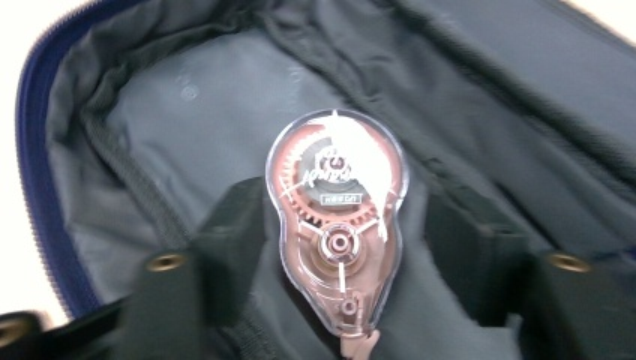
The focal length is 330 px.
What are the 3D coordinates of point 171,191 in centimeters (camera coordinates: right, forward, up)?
(-5.5, 12.2, -0.4)

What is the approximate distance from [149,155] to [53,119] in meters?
0.032

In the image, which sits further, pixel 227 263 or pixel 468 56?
pixel 468 56

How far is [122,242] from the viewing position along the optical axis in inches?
4.00

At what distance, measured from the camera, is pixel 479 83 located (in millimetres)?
114

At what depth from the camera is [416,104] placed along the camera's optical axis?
0.134 m

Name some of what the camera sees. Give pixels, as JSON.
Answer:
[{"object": "clear correction tape dispenser", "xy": [339, 224]}]

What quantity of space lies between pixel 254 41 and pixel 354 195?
109 millimetres

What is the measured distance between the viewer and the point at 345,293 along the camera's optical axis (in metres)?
0.081

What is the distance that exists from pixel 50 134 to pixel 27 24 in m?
0.126

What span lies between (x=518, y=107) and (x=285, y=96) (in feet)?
0.297

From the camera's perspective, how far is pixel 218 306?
0.065m

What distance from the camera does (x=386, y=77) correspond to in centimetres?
13.9

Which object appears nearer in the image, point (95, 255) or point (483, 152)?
point (95, 255)

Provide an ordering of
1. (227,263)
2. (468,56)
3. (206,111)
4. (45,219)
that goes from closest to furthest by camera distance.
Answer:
(227,263) → (45,219) → (468,56) → (206,111)

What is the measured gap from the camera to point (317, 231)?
8.5 cm

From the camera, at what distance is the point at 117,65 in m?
0.138

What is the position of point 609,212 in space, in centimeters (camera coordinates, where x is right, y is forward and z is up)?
(8.5, 9.4, -0.9)
